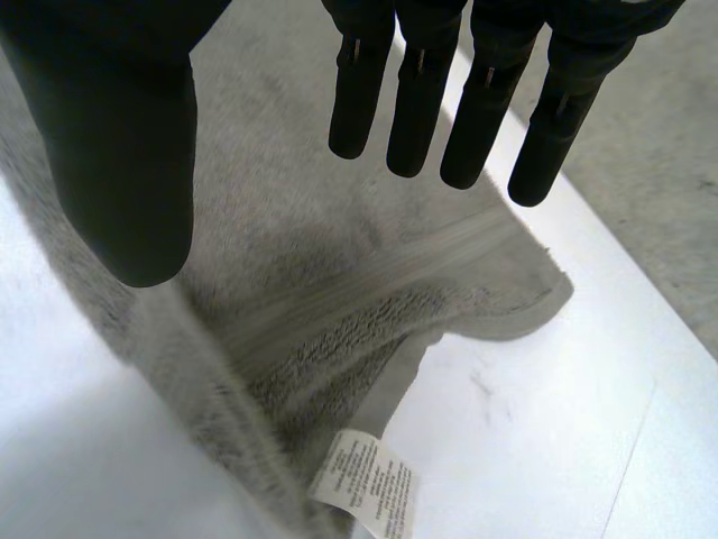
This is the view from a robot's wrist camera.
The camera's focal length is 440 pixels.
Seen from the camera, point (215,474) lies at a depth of 16.7 centimeters.
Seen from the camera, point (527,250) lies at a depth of 39.2 centimeters.
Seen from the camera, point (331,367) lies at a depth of 22.2 centimeters.
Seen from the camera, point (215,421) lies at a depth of 17.7 centimeters.
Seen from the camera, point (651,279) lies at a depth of 52.4 centimeters.
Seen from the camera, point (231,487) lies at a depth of 16.9 centimeters.
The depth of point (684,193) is 48.8 centimeters.
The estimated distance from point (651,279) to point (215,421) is 54.0 centimeters.
